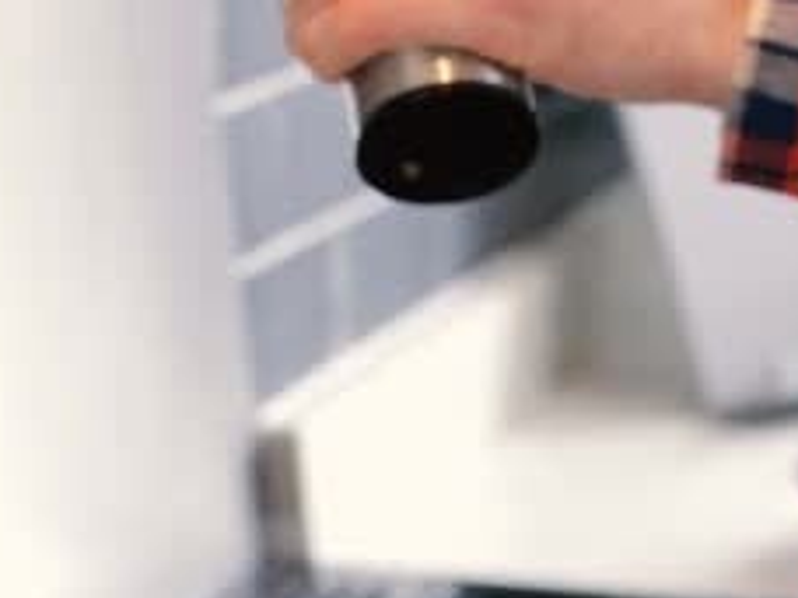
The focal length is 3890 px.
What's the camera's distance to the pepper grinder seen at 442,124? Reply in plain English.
I'd estimate 1.1 meters.

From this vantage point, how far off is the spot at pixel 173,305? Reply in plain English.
Approximately 1.5 meters.

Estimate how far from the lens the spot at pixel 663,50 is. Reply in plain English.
Depth: 1.2 meters.

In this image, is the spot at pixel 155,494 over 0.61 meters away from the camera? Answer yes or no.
yes

